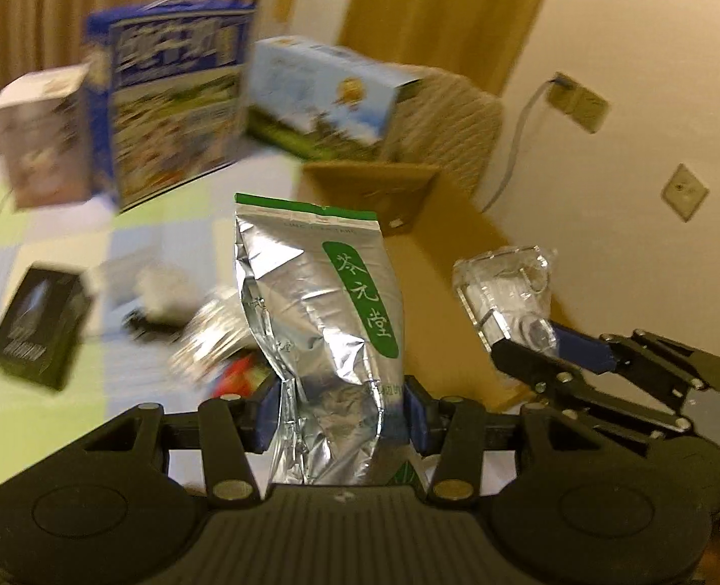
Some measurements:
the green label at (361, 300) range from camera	14.3 cm
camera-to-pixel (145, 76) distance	34.1 cm
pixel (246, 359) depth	30.1 cm
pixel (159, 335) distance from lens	34.0 cm
